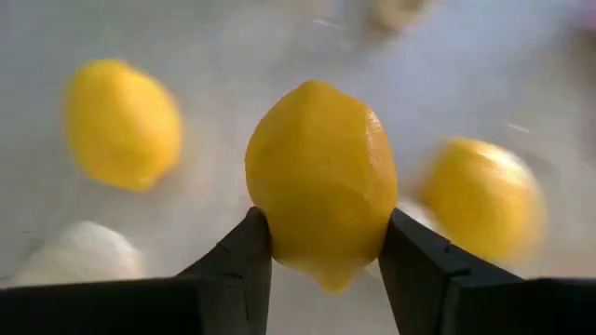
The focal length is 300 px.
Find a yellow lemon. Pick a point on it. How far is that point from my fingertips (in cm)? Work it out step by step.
Where the fingertips would meet: pixel (332, 220), depth: about 10.9 cm
Yellow lemon: pixel (321, 178), depth: about 8.2 cm
Forward = object depth - fingertip depth = 8.2 - 10.9 = -2.7 cm
Right of the fingertips: about -0.6 cm
Down from the fingertips: about -1.6 cm
Distance = sqrt(forward^2 + right^2 + down^2) = sqrt((-2.7)^2 + (-0.6)^2 + (-1.6)^2) = 3.2 cm
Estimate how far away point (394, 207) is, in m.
0.10
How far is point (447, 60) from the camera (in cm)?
22.5
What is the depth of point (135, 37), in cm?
19.6
